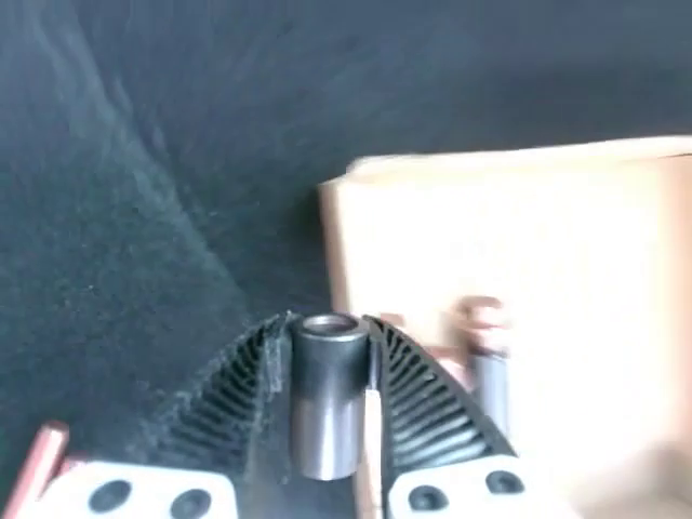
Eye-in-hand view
measured depth of the sleeve @ column 328, row 412 = 0.119 meters
estimated 3D distance, the point at column 273, row 210 to the sleeve @ column 328, row 412 = 0.097 meters
viewer distance to the point at column 555, row 380 = 0.229 meters
range to the point at column 442, row 282 = 0.212 meters
distance camera to the point at column 391, row 96 = 0.204 meters
sensor-to-point at column 626, row 187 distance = 0.231 meters
dist the point at column 442, row 282 to the point at column 321, row 251 = 0.055 meters
